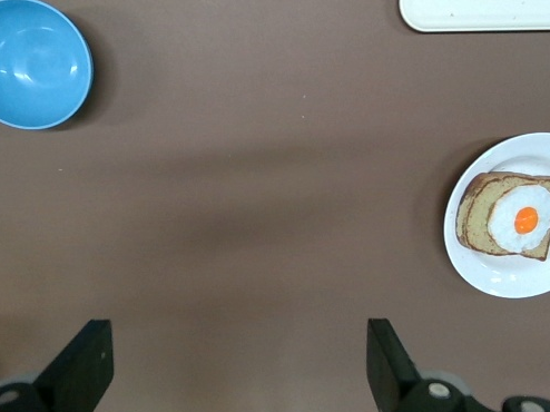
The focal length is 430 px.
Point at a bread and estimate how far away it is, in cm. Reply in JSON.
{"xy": [483, 194], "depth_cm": 52.6}
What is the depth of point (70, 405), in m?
0.119
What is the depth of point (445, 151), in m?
0.549
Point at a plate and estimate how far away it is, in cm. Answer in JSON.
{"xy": [538, 154], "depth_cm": 53.7}
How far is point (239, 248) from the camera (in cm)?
56.2
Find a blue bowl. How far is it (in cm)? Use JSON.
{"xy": [23, 59], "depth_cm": 48.1}
